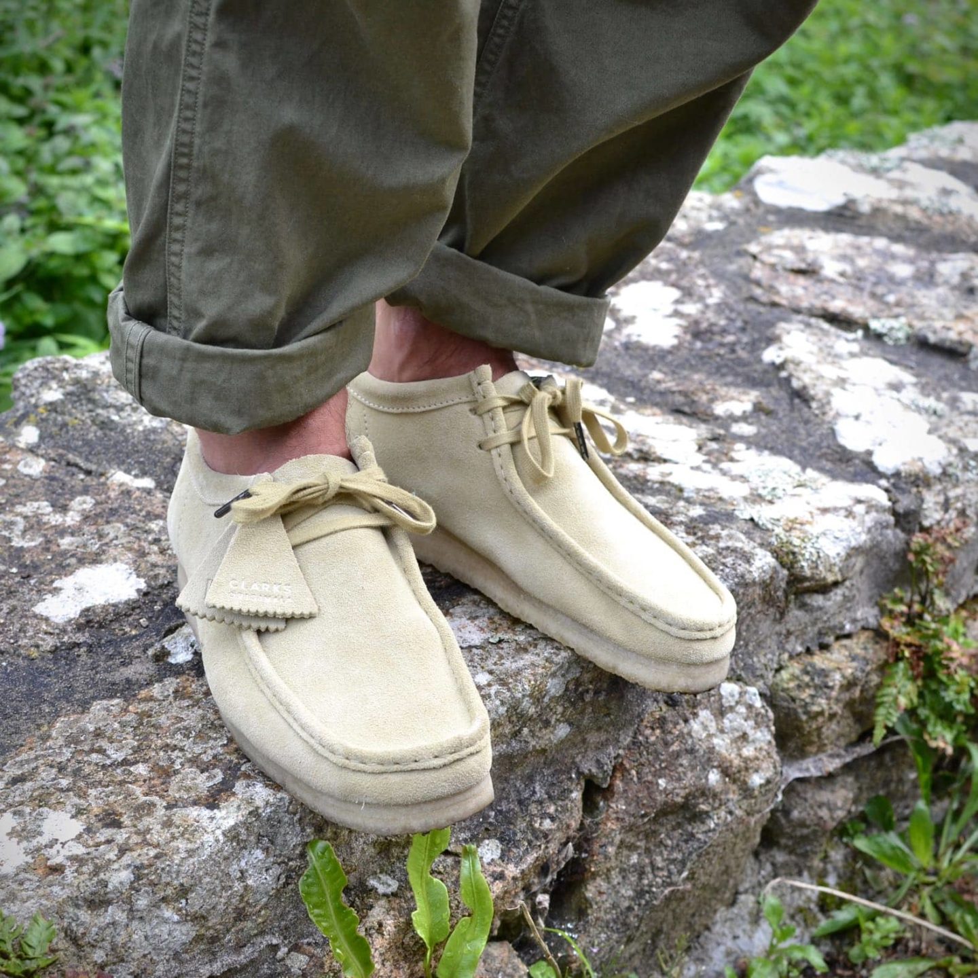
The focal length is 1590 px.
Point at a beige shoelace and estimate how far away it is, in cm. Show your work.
Location: (333, 492)
Edge pixels: (216, 509), (429, 506)
Size in pixels = sqrt((429 - 216)^2 + (509 - 506)^2) = 213 px
Actual size ≈ 10.2 cm
Depth = focal length * actual size / size in pixels = 1590 * 10.2 / 213 = 76.1 cm
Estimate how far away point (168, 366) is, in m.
0.709
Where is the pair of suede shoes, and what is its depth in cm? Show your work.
Location: (375, 617)
Edge pixels: (202, 653), (660, 523)
Size in pixels = sqrt((660 - 202)^2 + (653 - 523)^2) = 476 px
Actual size ≈ 23.0 cm
Depth = focal length * actual size / size in pixels = 1590 * 23.0 / 476 = 76.8 cm
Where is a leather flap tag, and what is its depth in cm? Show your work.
Location: (261, 575)
Edge pixels: (235, 533), (289, 617)
Size in pixels = sqrt((289 - 235)^2 + (617 - 533)^2) = 100 px
Actual size ≈ 4.6 cm
Depth = focal length * actual size / size in pixels = 1590 * 4.6 / 100 = 73.1 cm
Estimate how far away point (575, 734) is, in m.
0.848
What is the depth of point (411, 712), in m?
0.704
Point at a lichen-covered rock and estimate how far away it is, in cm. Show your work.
Location: (672, 824)
Edge pixels: (600, 947), (754, 689)
Size in pixels = sqrt((754 - 600)^2 + (947 - 689)^2) = 300 px
Actual size ≈ 16.8 cm
Depth = focal length * actual size / size in pixels = 1590 * 16.8 / 300 = 89.0 cm
